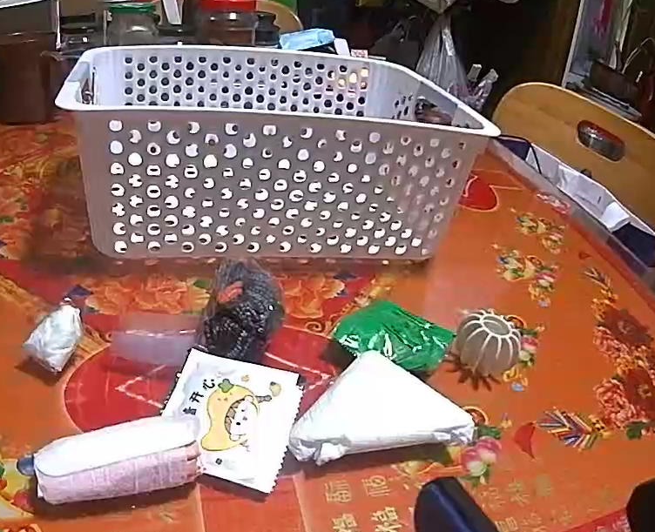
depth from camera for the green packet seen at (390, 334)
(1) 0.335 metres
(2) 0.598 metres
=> 1
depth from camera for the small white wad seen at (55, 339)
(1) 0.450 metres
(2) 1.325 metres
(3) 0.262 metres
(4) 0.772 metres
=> 3
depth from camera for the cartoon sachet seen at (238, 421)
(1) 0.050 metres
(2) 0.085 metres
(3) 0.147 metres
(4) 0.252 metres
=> 4
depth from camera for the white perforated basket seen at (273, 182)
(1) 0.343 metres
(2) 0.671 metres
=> 1
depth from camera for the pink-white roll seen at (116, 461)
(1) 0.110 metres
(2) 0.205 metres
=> 2
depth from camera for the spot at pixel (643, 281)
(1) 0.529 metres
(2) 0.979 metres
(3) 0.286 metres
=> 1
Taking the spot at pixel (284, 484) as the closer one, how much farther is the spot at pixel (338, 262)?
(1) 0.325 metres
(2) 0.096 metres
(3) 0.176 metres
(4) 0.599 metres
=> 3
